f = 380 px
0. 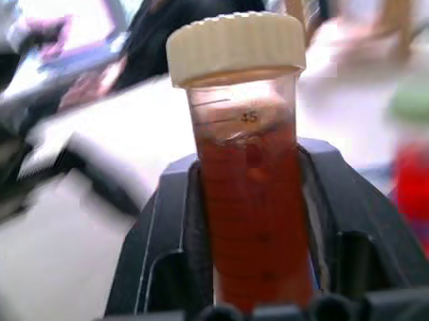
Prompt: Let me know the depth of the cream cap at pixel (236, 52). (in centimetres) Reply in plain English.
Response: That's 7.8 centimeters.

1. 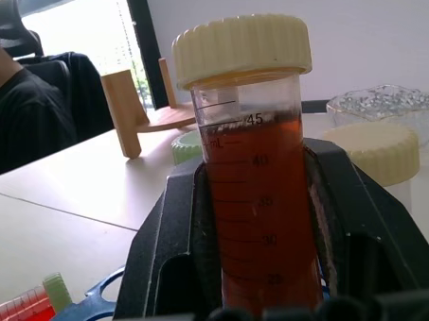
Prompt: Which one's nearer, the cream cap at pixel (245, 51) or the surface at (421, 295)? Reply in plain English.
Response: That would be the surface at (421, 295).

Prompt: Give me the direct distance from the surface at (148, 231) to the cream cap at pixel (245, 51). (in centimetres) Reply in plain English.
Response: Close to 4.1 centimeters.

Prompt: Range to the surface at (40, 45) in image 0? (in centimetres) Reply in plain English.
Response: 17.8 centimeters.

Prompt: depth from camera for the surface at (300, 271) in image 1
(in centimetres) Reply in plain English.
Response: Looks like 9.0 centimeters.

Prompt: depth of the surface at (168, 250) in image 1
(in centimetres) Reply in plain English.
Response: Maybe 6.7 centimeters.

